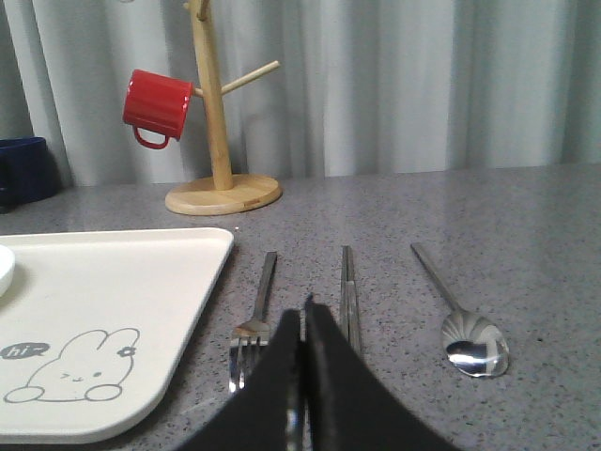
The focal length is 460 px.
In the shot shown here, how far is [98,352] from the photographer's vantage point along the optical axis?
0.300 metres

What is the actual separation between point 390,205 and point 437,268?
0.541 feet

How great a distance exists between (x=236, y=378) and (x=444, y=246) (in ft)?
0.803

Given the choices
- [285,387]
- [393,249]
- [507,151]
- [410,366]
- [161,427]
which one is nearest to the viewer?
[285,387]

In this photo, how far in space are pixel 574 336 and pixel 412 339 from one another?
0.321 ft

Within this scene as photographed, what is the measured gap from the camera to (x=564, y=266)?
37.4 cm

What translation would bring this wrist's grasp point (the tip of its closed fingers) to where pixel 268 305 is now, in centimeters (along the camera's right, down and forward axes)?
(-2.5, 3.6, 22.8)

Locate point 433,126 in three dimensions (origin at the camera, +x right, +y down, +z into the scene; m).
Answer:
(0.190, -0.124, 0.650)

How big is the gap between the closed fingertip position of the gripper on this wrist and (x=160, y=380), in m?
0.165

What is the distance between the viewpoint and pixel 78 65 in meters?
0.661

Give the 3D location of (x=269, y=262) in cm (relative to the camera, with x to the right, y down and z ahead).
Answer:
(-2.4, 4.3, 41.1)

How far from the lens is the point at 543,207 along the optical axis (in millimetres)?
502

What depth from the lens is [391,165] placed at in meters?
0.679

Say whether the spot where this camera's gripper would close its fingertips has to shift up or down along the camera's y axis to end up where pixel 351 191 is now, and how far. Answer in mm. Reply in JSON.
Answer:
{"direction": "up", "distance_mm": 62}

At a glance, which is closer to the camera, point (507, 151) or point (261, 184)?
point (261, 184)

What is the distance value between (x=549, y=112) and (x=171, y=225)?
51.7 cm

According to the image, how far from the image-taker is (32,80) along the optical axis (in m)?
0.672

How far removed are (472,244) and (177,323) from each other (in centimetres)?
26.8

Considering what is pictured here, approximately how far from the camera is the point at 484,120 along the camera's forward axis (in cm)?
65.4

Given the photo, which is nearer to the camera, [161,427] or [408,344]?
[161,427]

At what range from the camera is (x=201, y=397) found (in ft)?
0.842

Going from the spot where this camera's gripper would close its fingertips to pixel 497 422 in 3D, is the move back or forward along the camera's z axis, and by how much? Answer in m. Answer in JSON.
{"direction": "forward", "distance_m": 0.111}

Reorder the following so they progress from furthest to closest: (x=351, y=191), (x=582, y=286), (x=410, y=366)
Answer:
(x=351, y=191) > (x=582, y=286) > (x=410, y=366)

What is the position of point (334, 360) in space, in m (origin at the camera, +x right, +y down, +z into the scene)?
(0.007, 0.027, 0.086)

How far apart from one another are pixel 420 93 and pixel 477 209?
0.208 m

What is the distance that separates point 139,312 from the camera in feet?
1.128

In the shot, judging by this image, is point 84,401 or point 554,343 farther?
point 554,343
